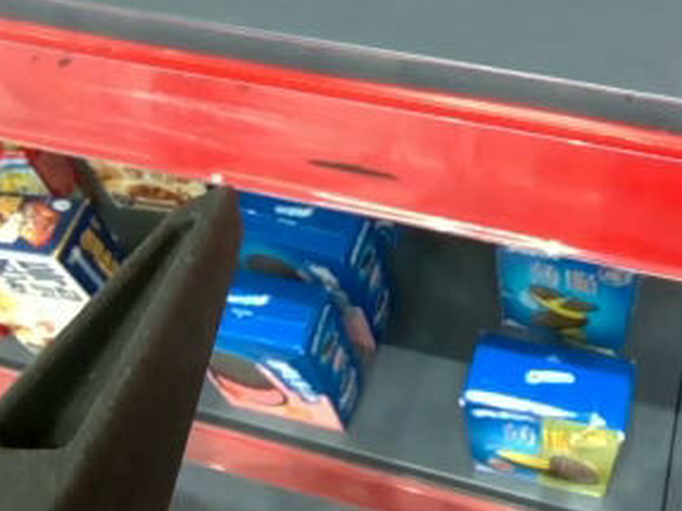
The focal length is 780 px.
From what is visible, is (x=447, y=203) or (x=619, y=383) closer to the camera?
(x=447, y=203)

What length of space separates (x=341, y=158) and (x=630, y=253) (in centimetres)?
8.7

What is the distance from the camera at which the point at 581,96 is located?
194 millimetres

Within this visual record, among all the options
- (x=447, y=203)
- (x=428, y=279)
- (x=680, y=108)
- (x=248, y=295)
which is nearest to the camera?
(x=680, y=108)

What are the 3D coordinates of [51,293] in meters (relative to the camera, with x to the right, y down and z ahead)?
(-0.201, 0.026, 0.599)

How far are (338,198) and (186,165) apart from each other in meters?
0.052

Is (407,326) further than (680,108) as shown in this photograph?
Yes

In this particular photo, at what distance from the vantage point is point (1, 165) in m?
0.698

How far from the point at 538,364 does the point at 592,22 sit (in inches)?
11.52

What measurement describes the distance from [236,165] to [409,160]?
0.192 feet

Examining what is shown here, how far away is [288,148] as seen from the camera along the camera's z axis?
0.234 meters

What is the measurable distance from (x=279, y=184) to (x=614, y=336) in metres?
0.384

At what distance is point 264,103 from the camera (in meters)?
0.227

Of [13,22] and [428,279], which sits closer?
[13,22]

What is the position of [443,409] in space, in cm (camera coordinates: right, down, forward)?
(7.9, 11.8, 59.4)

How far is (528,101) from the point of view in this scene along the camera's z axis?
200 millimetres

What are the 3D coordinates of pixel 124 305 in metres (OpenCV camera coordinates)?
(-0.026, 0.006, 0.101)

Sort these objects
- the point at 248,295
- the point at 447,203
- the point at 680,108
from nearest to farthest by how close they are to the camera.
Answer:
the point at 680,108 → the point at 447,203 → the point at 248,295

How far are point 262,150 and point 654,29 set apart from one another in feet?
0.388

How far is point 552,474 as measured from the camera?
52.1 cm

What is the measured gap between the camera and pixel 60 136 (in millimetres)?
272

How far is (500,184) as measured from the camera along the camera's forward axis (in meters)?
0.209

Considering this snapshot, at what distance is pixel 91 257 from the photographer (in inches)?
23.31
